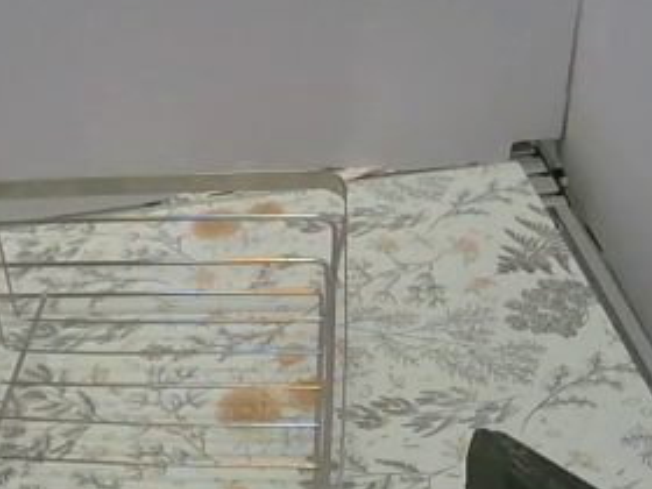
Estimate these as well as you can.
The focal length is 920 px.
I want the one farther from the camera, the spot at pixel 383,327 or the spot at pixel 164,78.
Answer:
the spot at pixel 164,78
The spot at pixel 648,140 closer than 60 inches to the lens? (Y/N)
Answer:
Y
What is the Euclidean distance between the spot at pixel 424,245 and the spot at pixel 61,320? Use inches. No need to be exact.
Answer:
11 inches
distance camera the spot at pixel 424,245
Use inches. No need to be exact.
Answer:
27 inches
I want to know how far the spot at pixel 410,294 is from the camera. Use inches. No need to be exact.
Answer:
26 inches
